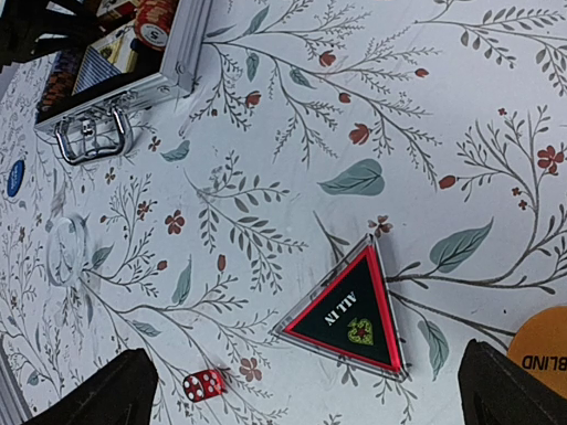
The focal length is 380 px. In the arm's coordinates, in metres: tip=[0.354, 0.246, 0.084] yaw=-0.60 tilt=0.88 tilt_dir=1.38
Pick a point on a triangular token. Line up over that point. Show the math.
Triangular token: pixel (344, 320)
Where the gripper would land: (375, 345)
Offset right in the picture ~ -0.016 m
Offset up in the picture ~ 0.012 m
Picture right, in the arm's axes = (cos(yaw), sin(yaw)) = (cos(-0.60), sin(-0.60)) = (0.825, -0.565)
Picture up, in the arm's axes = (-sin(yaw), cos(yaw)) = (0.565, 0.825)
Move = offset right * picture right + offset up * picture up = -0.016 * (0.825, -0.565) + 0.012 * (0.565, 0.825) = (-0.006, 0.019) m
Goal = tip + move = (0.354, 0.246) + (-0.006, 0.019) = (0.348, 0.265) m
Distance to move = sqrt((-0.006)**2 + 0.019**2) = 0.01992 m
Lined up to begin with (within 0.02 m)? 0.01992 < 0.02, so yes
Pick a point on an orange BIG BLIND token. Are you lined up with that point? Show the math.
Orange BIG BLIND token: pixel (562, 347)
Where the gripper would land: (375, 345)
Offset right in the picture ~ 0.082 m
Offset up in the picture ~ -0.009 m
Picture right, in the arm's axes = (cos(yaw), sin(yaw)) = (cos(-0.60), sin(-0.60)) = (0.825, -0.565)
Picture up, in the arm's axes = (-sin(yaw), cos(yaw)) = (0.565, 0.825)
Move = offset right * picture right + offset up * picture up = 0.082 * (0.825, -0.565) + (-0.009) * (0.565, 0.825) = (0.063, -0.054) m
Goal = tip + move = (0.354, 0.246) + (0.063, -0.054) = (0.417, 0.192) m
Distance to move = sqrt(0.063**2 + (-0.054)**2) = 0.083 m
Lined up (within 0.02 m)? 0.083 >= 0.02, so no
